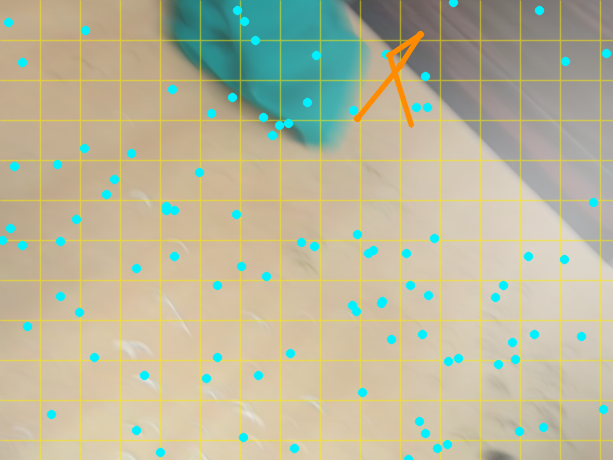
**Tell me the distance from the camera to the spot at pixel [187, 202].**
The camera is 18.8 in from the spot at pixel [187, 202].

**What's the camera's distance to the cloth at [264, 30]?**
About 21.1 in.

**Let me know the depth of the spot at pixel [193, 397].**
I'd say 16.1 in.

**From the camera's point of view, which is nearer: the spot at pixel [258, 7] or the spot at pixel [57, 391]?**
The spot at pixel [57, 391].

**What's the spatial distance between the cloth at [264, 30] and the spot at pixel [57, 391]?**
Approximately 13.2 in.

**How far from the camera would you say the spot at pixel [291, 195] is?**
Estimated at 21.0 in.

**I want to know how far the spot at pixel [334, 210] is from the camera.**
21.6 in.

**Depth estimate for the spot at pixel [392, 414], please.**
I'd estimate 18.9 in.

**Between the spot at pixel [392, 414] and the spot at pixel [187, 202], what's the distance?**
Just about 8.1 in.

